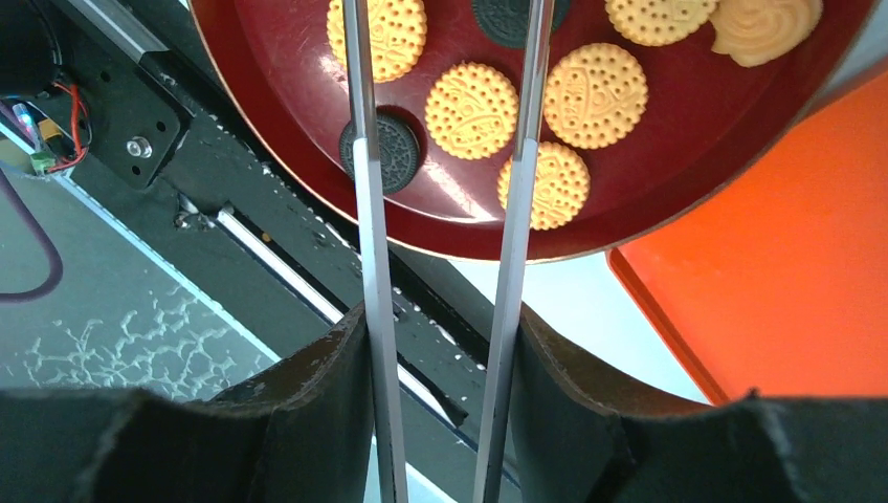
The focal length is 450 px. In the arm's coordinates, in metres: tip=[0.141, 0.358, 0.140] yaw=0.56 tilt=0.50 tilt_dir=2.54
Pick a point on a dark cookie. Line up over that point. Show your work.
Dark cookie: at (399, 146)
Where the gripper would land: (488, 192)
Gap right in the picture ≈ -0.048 m
Gap up in the picture ≈ 0.027 m
Picture right, in the arm's axes = (cos(yaw), sin(yaw)) = (cos(0.56), sin(0.56)) = (0.847, 0.531)
Picture up, in the arm's axes = (-sin(yaw), cos(yaw)) = (-0.531, 0.847)
Move = gap right × picture right + gap up × picture up = -0.048 × (0.847, 0.531) + 0.027 × (-0.531, 0.847) = (-0.055, -0.003) m
Target = tip + move = (0.141, 0.358) + (-0.055, -0.003) = (0.086, 0.355) m
Length of the move = √((-0.055)² + (-0.003)²) = 0.055 m
Lined up before the move (within 0.02 m)? 0.055 ≥ 0.02, so no
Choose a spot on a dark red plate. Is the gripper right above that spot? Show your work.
Dark red plate: at (723, 107)
Where the gripper would land: (488, 192)
Gap right in the picture ≈ 0.111 m
Gap up in the picture ≈ 0.052 m
Picture right, in the arm's axes = (cos(yaw), sin(yaw)) = (cos(0.56), sin(0.56)) = (0.847, 0.531)
Picture up, in the arm's axes = (-sin(yaw), cos(yaw)) = (-0.531, 0.847)
Move = gap right × picture right + gap up × picture up = 0.111 × (0.847, 0.531) + 0.052 × (-0.531, 0.847) = (0.066, 0.103) m
Target = tip + move = (0.141, 0.358) + (0.066, 0.103) = (0.207, 0.461) m
Length of the move = √(0.066² + 0.103²) = 0.122 m
Lined up (within 0.02 m)? 0.122 ≥ 0.02, so no
